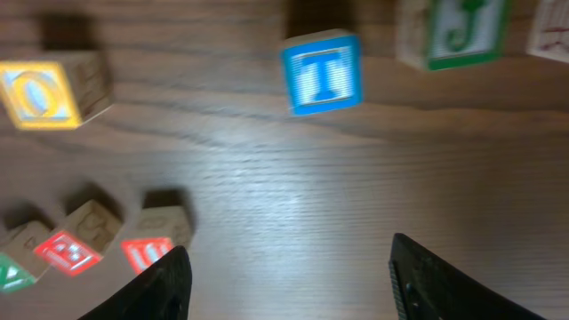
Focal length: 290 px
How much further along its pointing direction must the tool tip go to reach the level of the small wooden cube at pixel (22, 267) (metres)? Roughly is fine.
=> Estimated 0.06 m.
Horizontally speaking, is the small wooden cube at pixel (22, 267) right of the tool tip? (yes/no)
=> No
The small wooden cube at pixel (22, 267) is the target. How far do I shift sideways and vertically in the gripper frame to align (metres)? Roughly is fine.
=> You'd move 0.17 m left and 0.07 m down.
